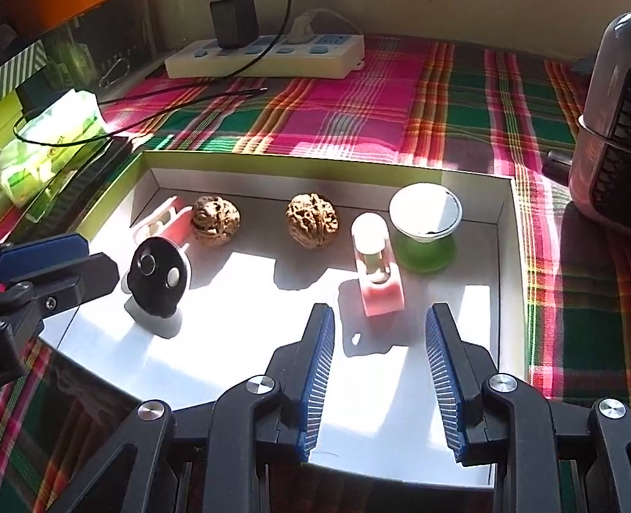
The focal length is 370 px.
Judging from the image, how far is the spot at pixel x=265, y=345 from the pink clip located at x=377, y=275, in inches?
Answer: About 2.5 inches
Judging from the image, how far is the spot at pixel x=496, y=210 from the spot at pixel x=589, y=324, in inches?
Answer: About 3.2 inches
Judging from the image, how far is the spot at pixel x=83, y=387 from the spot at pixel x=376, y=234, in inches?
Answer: About 6.8 inches
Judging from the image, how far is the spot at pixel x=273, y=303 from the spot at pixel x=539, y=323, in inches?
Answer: About 5.2 inches
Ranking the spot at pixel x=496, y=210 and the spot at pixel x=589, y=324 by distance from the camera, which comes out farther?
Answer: The spot at pixel x=496, y=210
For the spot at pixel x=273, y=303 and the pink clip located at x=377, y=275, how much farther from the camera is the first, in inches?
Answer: About 1.0 inches
